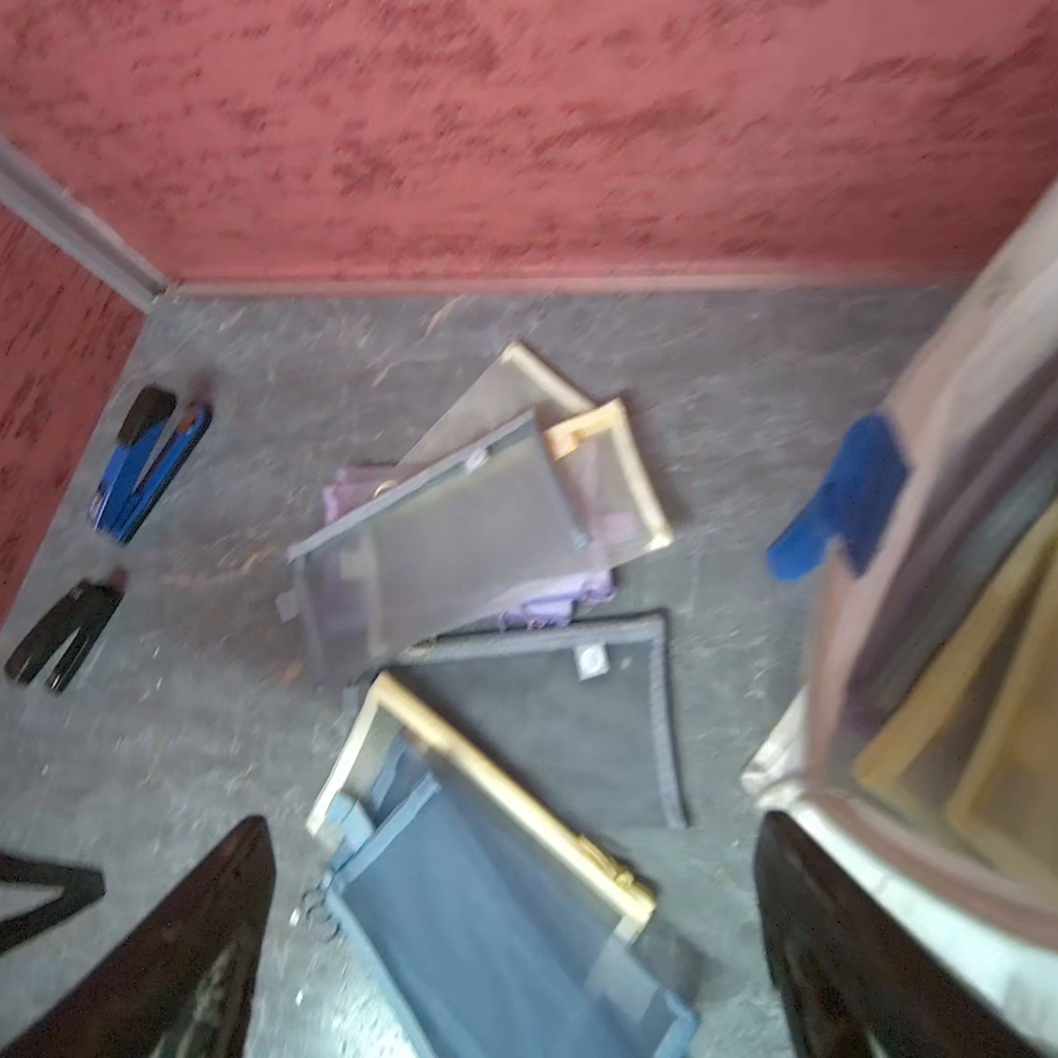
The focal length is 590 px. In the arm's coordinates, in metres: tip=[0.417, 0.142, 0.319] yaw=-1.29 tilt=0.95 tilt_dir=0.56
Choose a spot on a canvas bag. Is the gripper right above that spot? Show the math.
Canvas bag: at (1040, 274)
Where the gripper would land: (688, 831)
Error right in the image ≈ 0.145 m
Error up in the image ≈ 0.152 m
Image right, in the arm's axes = (cos(yaw), sin(yaw)) = (cos(-1.29), sin(-1.29)) = (0.277, -0.961)
Image up, in the arm's axes = (-sin(yaw), cos(yaw)) = (0.961, 0.277)
Move = error right × image right + error up × image up = 0.145 × (0.277, -0.961) + 0.152 × (0.961, 0.277) = (0.186, -0.097) m
Target = tip + move = (0.417, 0.142) + (0.186, -0.097) = (0.603, 0.045) m
Length of the move = √(0.186² + (-0.097)²) = 0.210 m
Lined up (within 0.02 m)? 0.210 ≥ 0.02, so no
